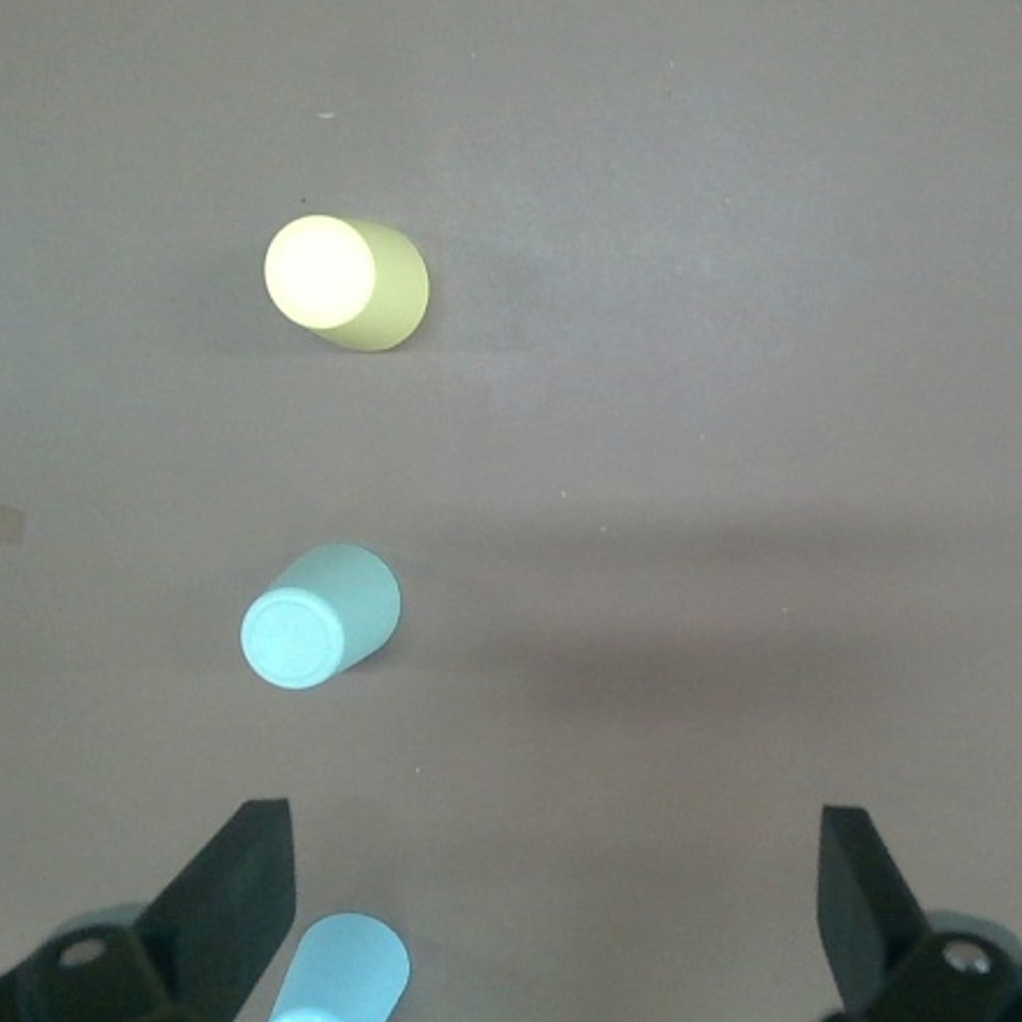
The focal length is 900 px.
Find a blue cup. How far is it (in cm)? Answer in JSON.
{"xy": [329, 611], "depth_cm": 47.7}
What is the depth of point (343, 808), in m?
0.581
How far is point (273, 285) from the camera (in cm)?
45.2
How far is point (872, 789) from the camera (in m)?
0.574
